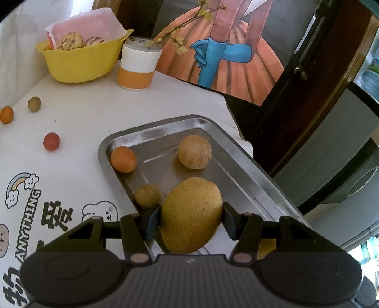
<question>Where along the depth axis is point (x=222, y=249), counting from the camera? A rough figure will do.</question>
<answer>7 inches</answer>
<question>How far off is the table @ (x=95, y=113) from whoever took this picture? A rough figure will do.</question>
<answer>10 inches</answer>
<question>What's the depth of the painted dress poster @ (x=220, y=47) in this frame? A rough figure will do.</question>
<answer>23 inches</answer>
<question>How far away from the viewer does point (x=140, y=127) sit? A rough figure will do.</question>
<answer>10 inches</answer>
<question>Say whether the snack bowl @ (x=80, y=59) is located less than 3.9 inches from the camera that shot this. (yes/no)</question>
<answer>no</answer>
